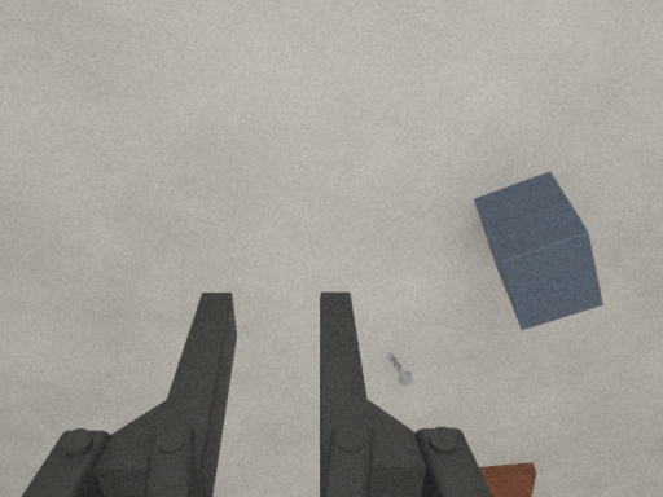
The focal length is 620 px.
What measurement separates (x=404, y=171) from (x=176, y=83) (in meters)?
0.09

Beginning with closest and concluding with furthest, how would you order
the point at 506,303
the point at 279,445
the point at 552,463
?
the point at 506,303, the point at 279,445, the point at 552,463

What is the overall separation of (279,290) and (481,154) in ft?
0.34

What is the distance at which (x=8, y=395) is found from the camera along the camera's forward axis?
308 mm

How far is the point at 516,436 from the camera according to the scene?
0.35 m

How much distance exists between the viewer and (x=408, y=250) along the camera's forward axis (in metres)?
0.26

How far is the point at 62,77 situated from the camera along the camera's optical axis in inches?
8.29

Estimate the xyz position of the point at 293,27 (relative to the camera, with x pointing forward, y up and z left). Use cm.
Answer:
(20.4, 7.2, 1.3)

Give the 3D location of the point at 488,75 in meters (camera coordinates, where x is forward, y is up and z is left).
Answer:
(0.217, 0.060, -0.055)

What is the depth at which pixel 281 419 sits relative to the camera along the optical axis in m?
0.33

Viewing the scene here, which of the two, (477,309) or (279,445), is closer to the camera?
(477,309)

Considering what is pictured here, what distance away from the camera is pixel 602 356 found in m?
0.31

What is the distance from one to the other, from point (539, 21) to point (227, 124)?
0.368 ft

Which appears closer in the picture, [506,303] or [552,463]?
[506,303]

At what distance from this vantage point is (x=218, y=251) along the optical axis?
259 millimetres

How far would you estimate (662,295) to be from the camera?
11.26 inches

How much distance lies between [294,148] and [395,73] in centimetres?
4.6
